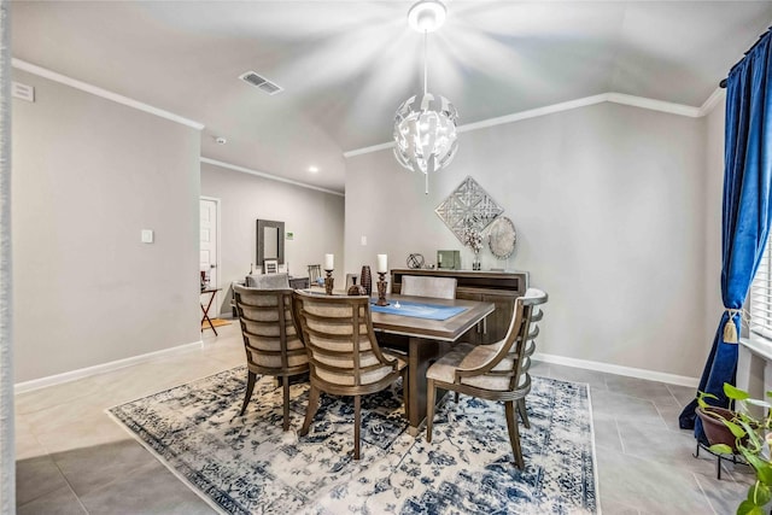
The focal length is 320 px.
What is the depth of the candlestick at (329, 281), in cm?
268.0
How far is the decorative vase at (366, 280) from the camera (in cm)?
265.0
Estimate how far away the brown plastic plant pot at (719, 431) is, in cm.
170.5
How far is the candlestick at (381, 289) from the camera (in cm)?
251.4
